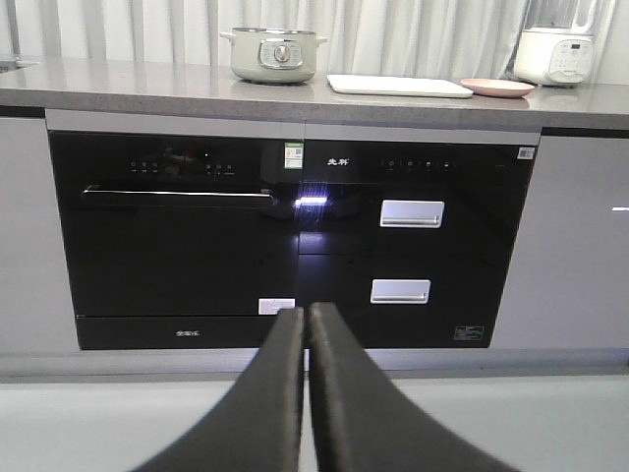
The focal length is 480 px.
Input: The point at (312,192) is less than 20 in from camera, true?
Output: No.
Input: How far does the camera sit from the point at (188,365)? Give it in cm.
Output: 141.1 cm.
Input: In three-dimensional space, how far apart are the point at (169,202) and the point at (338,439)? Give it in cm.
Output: 116.3 cm.
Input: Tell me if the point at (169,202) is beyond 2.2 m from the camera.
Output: No.
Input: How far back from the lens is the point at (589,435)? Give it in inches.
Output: 51.7 in.
